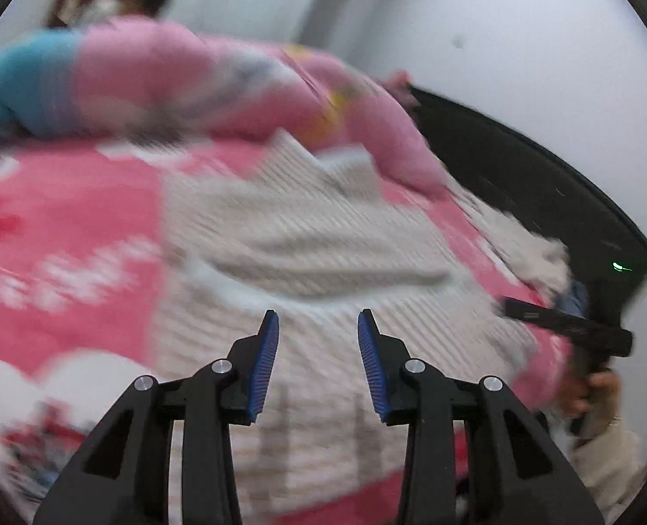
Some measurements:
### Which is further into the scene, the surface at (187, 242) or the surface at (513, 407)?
The surface at (187, 242)

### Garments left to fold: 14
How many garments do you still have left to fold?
You have 14 garments left to fold.

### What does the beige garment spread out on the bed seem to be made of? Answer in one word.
Fabric

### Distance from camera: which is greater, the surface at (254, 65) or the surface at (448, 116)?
The surface at (448, 116)

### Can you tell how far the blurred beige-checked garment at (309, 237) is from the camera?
27.7 cm

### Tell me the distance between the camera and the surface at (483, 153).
92.9 cm

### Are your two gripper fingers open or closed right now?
Open, with nothing between them

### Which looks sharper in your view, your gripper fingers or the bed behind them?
Your gripper fingers look sharp, while the bed behind them is blurry.

